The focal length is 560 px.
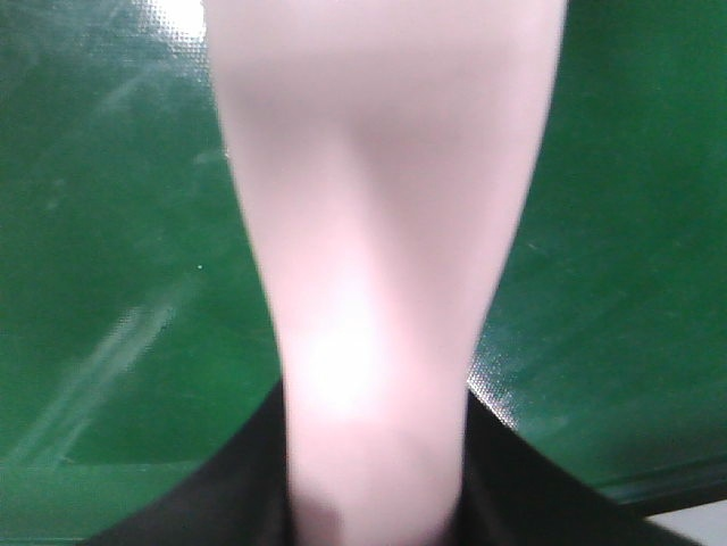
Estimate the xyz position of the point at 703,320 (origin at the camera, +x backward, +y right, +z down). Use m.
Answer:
(-0.173, 0.105, 0.021)

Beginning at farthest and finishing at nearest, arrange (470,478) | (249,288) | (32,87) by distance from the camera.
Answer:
(249,288)
(32,87)
(470,478)

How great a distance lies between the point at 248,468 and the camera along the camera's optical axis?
0.254 feet

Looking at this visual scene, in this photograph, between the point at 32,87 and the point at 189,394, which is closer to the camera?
the point at 32,87

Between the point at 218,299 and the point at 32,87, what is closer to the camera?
the point at 32,87

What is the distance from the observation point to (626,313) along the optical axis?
173 millimetres

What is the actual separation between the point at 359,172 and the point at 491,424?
0.150 ft

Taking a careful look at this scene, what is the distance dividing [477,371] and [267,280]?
0.382 feet

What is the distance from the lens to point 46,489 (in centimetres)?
20.2

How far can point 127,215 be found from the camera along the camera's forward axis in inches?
6.31

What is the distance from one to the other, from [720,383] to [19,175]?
22.2 centimetres

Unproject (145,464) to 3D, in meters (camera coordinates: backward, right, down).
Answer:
(-0.198, -0.077, 0.075)

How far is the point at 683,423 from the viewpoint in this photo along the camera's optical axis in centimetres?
19.0

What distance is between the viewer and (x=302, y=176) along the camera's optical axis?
2.98 inches

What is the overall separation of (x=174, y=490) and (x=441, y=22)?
0.070 metres

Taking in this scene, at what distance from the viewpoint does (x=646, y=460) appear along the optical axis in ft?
0.642

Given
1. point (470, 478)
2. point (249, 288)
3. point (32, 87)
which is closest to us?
point (470, 478)

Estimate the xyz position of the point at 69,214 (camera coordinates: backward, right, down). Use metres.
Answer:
(-0.160, -0.083, -0.011)

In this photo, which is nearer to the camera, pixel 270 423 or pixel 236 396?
pixel 270 423

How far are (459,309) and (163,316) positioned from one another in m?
0.121

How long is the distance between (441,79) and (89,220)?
0.125m

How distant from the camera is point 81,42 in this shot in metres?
0.141

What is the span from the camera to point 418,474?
8.1cm
